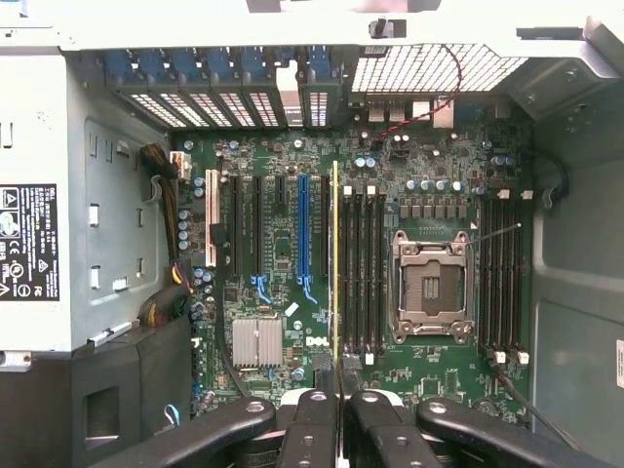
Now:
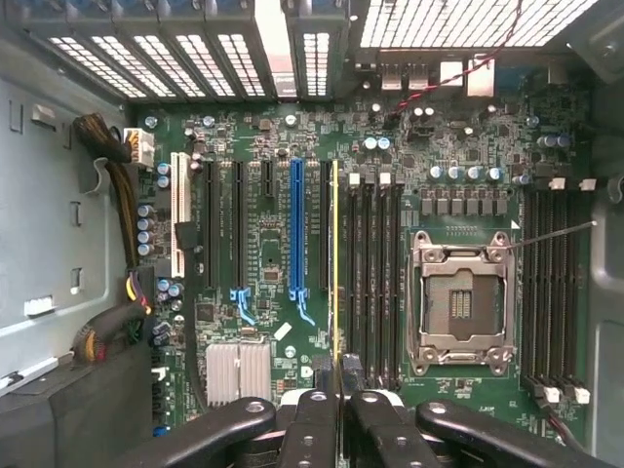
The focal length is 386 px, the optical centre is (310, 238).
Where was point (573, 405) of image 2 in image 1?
[519, 367]
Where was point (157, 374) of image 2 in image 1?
[193, 343]
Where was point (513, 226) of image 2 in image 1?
[472, 227]
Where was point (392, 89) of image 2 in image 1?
[376, 121]
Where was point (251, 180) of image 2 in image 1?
[266, 191]
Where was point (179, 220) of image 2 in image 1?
[212, 222]
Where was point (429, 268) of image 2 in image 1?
[406, 259]
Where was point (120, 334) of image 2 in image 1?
[170, 308]
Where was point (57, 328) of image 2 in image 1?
[130, 301]
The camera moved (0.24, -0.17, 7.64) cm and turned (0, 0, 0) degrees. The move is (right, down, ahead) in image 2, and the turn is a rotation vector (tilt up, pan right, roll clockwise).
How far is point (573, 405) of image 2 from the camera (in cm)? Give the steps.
Match in image 1: (519, 367)
Lens distortion: small
Corrected for the turn = (519, 367) rotated by (0, 0, 0) degrees = (519, 367)
Disparity in x = 519 - 573 = -54 px
Pixels from centre = 519 - 310 = 209 px
Depth = (focal length × move right - pixels from centre × move ahead) / disparity = (386 × 0.24 - 209 × 7.64) / (-54) = (92.64 - 1596.76) / (-54) = -1504.12 / (-54) = 27.9 cm
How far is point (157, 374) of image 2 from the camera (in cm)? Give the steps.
Match in image 1: (193, 343)
Lens distortion: small
Corrected for the turn = (193, 343) rotated by (0, 0, 0) degrees = (193, 343)
Disparity in x = 193 - 157 = 36 px
Pixels from centre = 193 - 310 = -117 px
Depth = (focal length × move right - pixels from centre × move ahead) / disparity = (386 × 0.24 - (-117) × 7.64) / 36 = (92.64 - (-893.88)) / 36 = 986.52 / 36 = 27.4 cm
